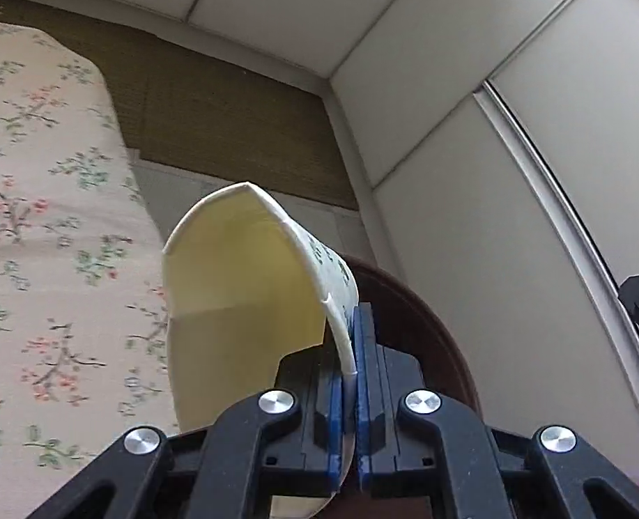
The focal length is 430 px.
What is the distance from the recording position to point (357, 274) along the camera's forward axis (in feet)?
1.29

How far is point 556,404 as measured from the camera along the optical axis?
49.7 cm

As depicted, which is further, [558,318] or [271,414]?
[558,318]

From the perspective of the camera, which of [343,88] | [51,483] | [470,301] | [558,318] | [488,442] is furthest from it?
[343,88]

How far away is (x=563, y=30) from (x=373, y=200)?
515 millimetres

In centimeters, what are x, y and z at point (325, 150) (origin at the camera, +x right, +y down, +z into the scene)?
(1.4, -26.3, 101.5)

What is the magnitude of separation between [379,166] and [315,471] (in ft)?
2.71

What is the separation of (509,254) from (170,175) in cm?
56.4

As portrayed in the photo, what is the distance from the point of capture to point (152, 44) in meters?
0.84

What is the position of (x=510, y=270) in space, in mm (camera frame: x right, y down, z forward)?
(279, 21, 588)

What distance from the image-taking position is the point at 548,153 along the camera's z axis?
0.55m

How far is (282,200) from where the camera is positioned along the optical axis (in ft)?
2.73

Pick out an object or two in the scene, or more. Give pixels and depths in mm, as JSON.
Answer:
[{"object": "paper cup", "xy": [246, 309], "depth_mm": 133}]

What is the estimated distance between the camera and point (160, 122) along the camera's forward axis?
29.36 inches

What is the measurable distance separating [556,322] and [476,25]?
0.54 meters

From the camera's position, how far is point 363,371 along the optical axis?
0.310ft

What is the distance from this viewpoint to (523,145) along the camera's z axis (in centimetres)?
58.3

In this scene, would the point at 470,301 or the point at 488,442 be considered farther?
the point at 470,301
